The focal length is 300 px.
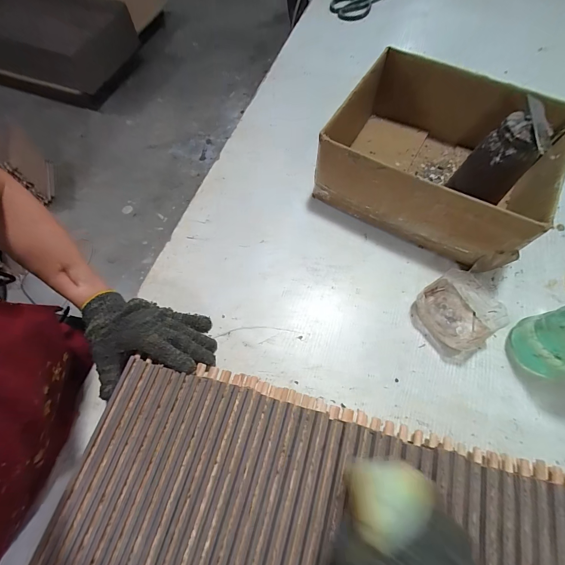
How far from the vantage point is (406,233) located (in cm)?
47.8

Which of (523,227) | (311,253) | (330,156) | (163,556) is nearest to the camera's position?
(163,556)

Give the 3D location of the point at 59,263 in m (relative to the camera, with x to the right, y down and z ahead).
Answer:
(-0.287, -0.024, 0.377)

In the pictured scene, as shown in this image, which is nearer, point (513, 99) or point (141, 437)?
point (141, 437)

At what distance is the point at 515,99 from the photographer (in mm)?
474

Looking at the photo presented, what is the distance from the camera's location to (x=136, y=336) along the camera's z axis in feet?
1.222

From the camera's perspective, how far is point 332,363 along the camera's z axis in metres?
0.419

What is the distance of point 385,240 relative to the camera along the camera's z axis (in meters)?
0.496

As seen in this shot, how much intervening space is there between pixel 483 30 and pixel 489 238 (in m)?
0.874

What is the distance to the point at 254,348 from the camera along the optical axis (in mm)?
428

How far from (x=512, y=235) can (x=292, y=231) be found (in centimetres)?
30.7

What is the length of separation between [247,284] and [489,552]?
41.2cm

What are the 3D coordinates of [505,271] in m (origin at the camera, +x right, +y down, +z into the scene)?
(0.354, -0.017, 0.475)

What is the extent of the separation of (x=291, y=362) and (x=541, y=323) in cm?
31.9

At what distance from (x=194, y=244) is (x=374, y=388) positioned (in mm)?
355

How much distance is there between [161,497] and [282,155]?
553 millimetres

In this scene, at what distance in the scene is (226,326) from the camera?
17.45 inches

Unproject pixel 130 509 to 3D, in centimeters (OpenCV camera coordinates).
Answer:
(-16.3, 24.3, 31.2)

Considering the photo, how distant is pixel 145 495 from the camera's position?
31.7 cm

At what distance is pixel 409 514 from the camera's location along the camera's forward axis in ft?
0.783

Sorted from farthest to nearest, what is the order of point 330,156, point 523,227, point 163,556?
1. point 330,156
2. point 523,227
3. point 163,556

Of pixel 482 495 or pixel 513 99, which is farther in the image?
pixel 513 99

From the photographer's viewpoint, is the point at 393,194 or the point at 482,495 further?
the point at 393,194
